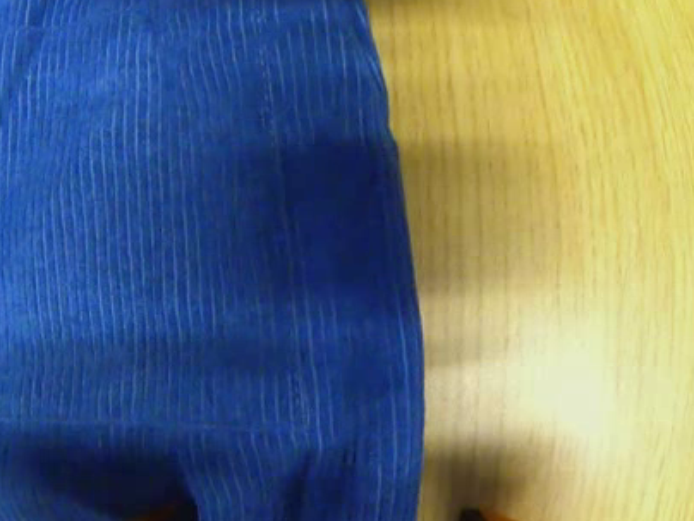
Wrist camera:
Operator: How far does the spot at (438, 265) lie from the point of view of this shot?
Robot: The camera is 14.5 cm from the spot at (438, 265).
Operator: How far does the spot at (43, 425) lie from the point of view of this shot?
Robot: The camera is 13.2 cm from the spot at (43, 425).
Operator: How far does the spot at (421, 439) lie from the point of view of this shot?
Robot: The camera is 13.1 cm from the spot at (421, 439).
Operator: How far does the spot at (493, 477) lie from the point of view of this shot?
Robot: The camera is 13.6 cm from the spot at (493, 477).
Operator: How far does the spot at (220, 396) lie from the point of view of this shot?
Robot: The camera is 13.2 cm from the spot at (220, 396).
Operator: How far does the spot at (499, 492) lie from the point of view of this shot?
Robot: The camera is 13.5 cm from the spot at (499, 492).
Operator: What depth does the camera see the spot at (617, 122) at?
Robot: It's 14.9 cm away.
